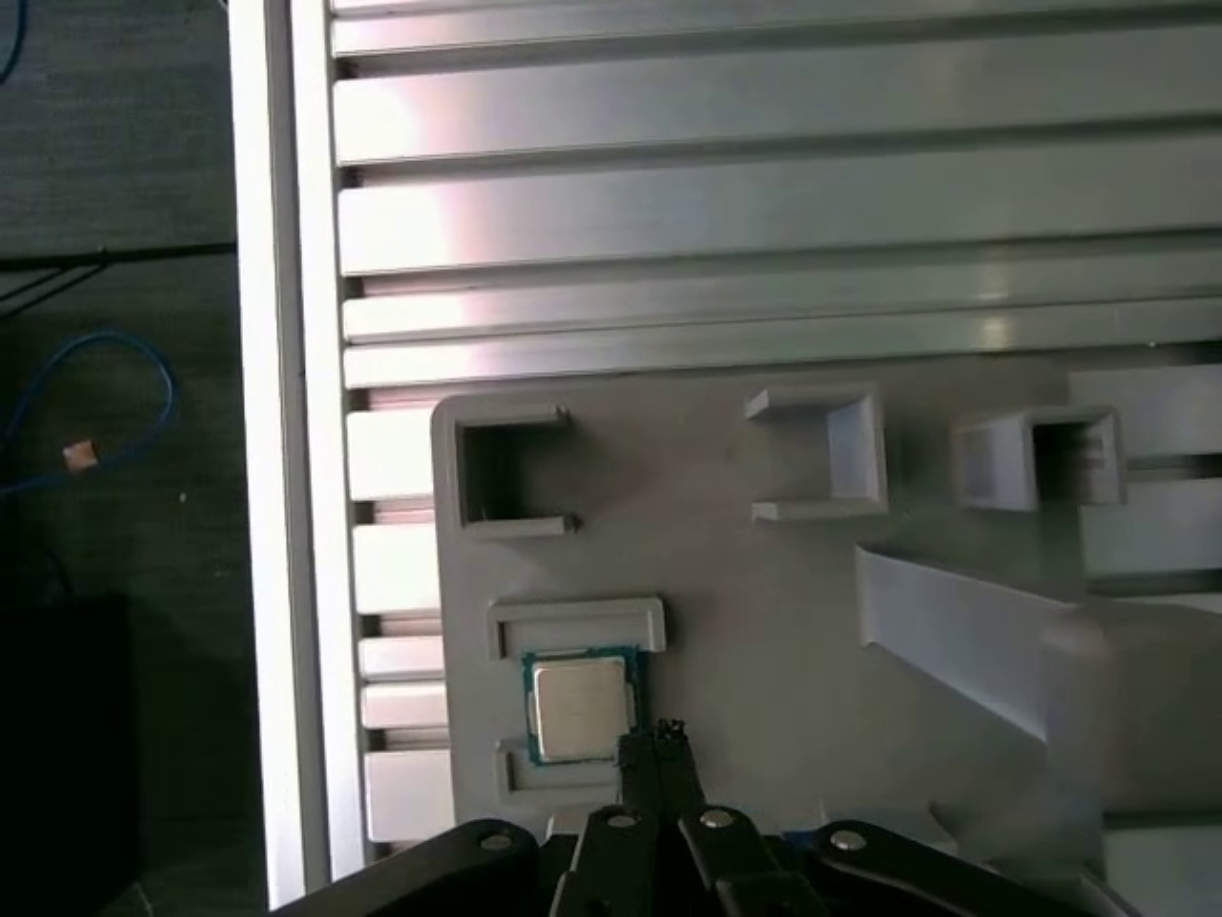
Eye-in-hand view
Q1. Width across the small square silver-topped cpu, please.
A1. 34 mm

Q2. In this picture, how far from the camera is the small square silver-topped cpu?
A2. 242 mm

